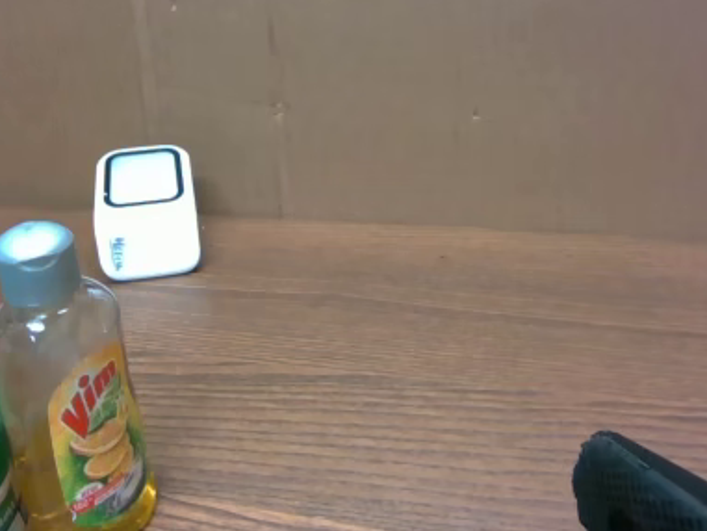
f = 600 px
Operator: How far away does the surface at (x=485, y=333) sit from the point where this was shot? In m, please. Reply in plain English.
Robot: In camera coordinates, the surface at (x=485, y=333) has a depth of 0.462 meters.
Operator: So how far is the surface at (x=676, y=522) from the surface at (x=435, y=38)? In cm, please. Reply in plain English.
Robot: Between the surface at (x=676, y=522) and the surface at (x=435, y=38), the distance is 52.2 centimeters.
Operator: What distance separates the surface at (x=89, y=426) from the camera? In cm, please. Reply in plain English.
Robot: The surface at (x=89, y=426) sits 25.2 centimeters from the camera.
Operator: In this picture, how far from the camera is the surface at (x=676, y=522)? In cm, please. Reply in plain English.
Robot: The distance from the camera to the surface at (x=676, y=522) is 7.8 centimeters.
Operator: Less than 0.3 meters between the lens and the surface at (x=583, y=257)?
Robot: No.
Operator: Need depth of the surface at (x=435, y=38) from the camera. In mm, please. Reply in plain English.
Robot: The estimated depth of the surface at (x=435, y=38) from the camera is 542 millimeters.
